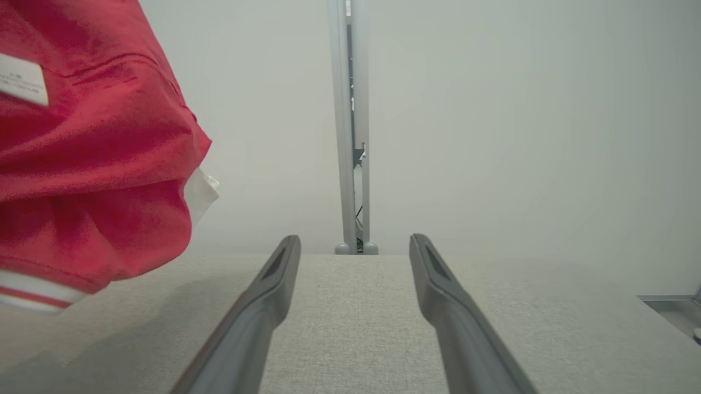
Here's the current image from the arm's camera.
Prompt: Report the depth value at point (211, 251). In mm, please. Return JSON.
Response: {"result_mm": 718}

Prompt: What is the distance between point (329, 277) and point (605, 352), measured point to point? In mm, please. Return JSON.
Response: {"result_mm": 287}

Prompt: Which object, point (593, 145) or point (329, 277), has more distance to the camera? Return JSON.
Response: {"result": "point (593, 145)"}

